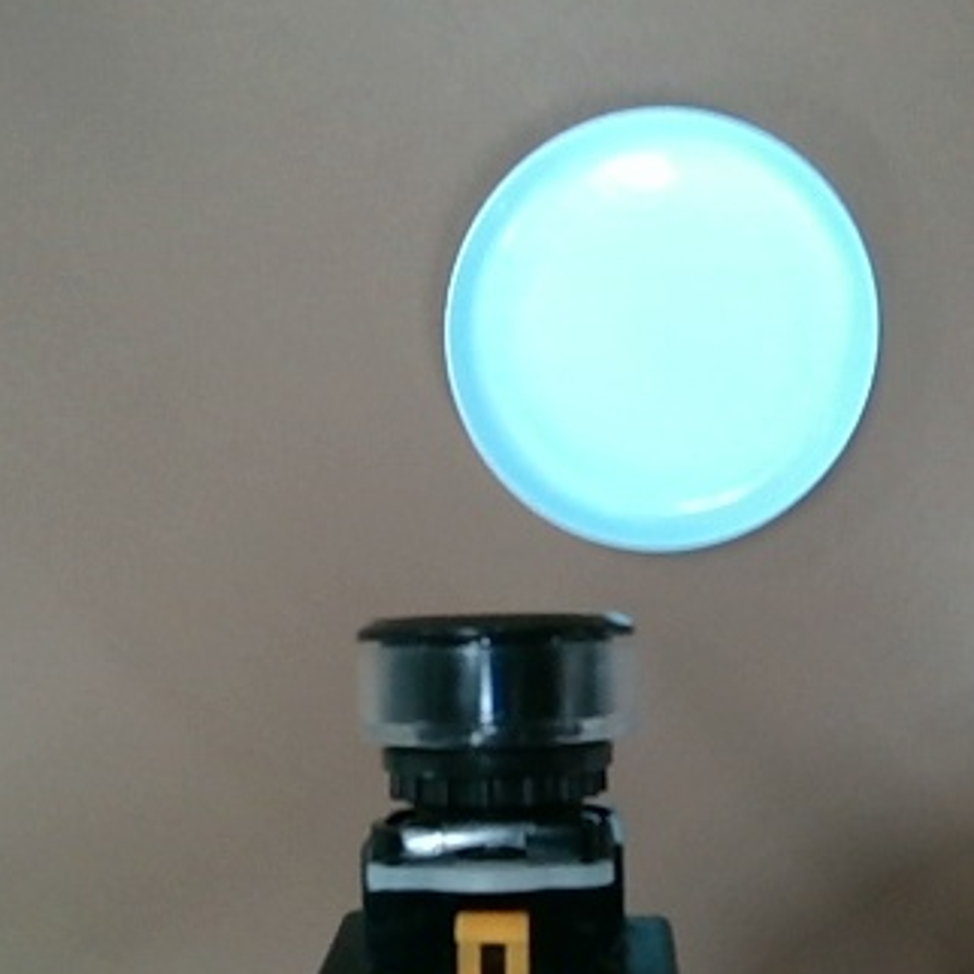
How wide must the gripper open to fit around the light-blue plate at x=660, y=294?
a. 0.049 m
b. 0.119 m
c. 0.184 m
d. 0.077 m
c. 0.184 m
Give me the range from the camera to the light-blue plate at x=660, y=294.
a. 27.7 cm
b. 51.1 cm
b. 51.1 cm
